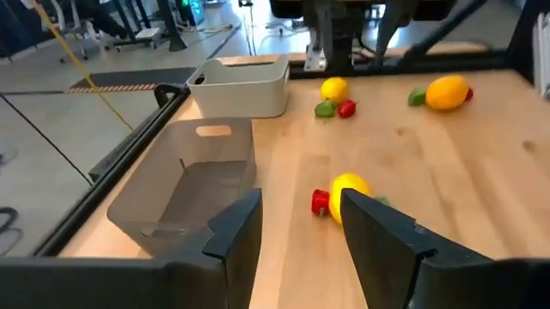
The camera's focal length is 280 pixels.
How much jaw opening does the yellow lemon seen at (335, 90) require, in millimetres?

54

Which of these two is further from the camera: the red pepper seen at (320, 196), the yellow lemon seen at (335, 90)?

yellow lemon

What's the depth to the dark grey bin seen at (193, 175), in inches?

17.9

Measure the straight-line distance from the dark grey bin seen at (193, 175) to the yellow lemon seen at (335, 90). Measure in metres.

0.306

